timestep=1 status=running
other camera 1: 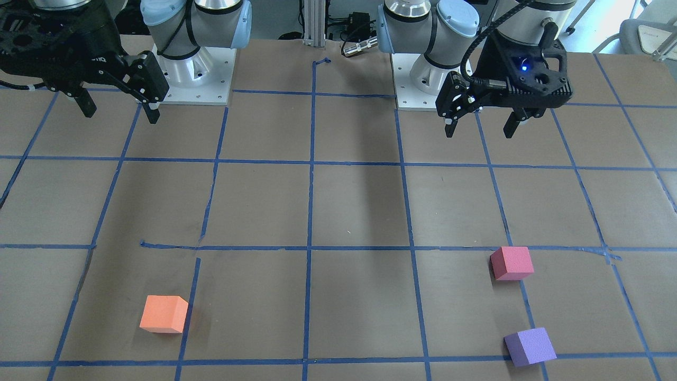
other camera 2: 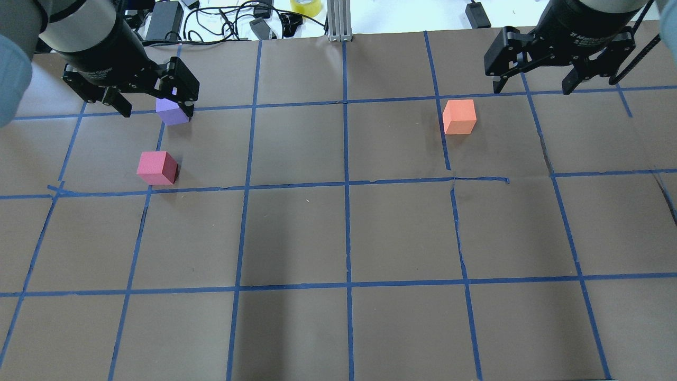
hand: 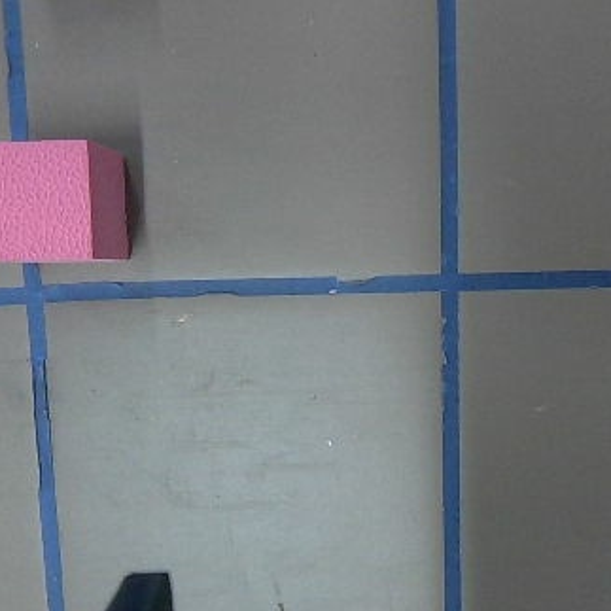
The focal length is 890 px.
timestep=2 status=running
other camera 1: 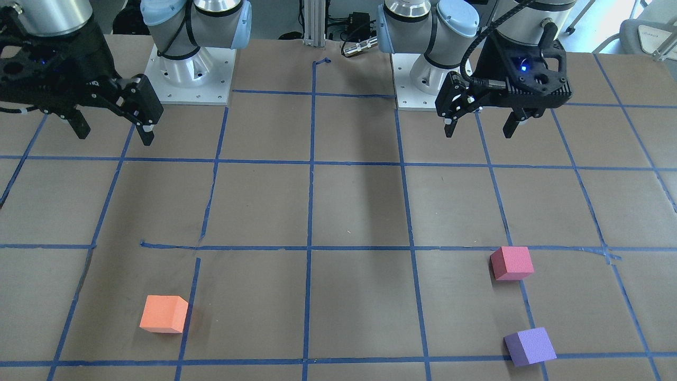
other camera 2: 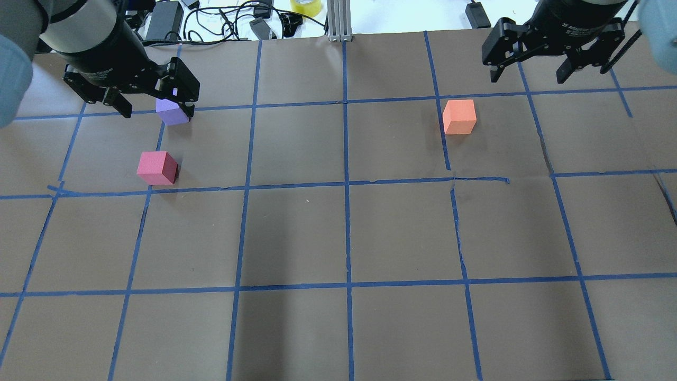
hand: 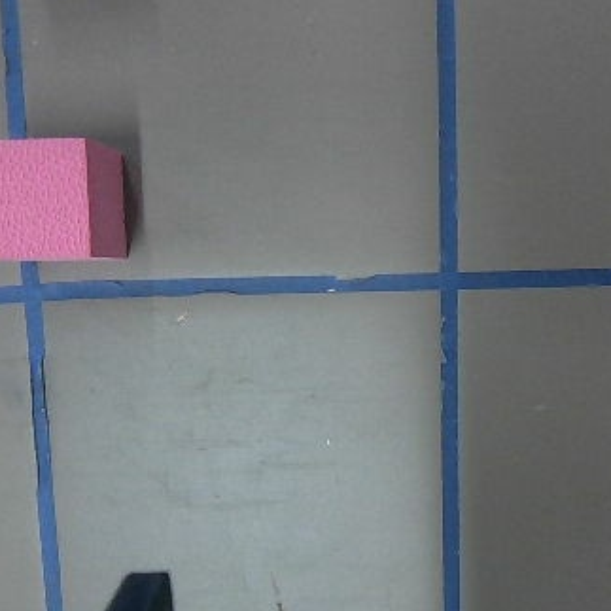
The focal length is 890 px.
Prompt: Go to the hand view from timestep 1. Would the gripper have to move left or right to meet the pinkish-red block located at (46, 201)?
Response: left

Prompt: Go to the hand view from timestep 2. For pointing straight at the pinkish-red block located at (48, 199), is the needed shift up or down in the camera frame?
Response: up

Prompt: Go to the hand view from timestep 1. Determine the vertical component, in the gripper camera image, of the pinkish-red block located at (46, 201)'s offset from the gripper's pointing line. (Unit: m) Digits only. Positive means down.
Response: -0.063

